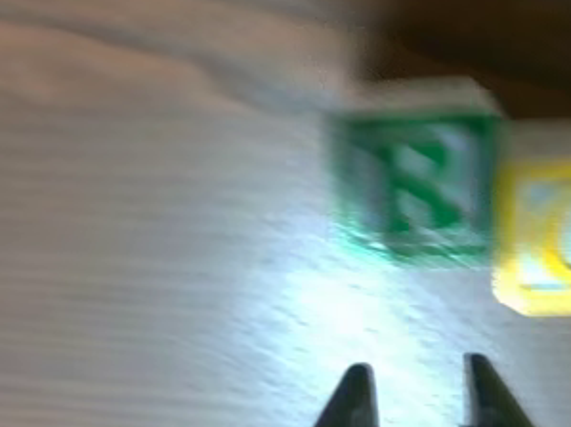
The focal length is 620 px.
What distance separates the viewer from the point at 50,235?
167mm

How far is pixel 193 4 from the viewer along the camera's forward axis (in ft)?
0.45

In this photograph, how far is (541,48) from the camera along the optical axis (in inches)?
4.86

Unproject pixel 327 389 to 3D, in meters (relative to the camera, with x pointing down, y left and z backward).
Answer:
(0.046, -0.012, -0.165)

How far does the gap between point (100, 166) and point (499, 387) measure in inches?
4.38

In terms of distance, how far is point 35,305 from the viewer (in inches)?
6.90

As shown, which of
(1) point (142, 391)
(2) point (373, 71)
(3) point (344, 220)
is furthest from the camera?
(1) point (142, 391)

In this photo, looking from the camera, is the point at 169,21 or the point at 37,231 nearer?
the point at 169,21

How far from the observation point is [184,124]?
5.84 inches

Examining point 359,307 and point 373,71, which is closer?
point 373,71

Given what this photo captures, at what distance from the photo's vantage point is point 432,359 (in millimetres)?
155

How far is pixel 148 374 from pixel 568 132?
0.407 ft

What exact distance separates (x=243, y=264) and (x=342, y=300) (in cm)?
2.6

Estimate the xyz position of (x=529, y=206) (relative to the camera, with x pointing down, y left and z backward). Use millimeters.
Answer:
(-1, -43, -104)

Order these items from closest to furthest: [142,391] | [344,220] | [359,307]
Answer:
[344,220] < [359,307] < [142,391]

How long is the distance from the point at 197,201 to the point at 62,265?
0.04 meters

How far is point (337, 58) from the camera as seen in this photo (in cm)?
13.5

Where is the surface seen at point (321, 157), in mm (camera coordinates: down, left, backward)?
(-13, -9, -143)

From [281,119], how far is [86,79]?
0.04 metres

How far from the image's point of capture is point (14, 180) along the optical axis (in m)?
0.16

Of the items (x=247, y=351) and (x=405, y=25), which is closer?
(x=405, y=25)

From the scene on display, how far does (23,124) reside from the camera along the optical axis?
158 mm
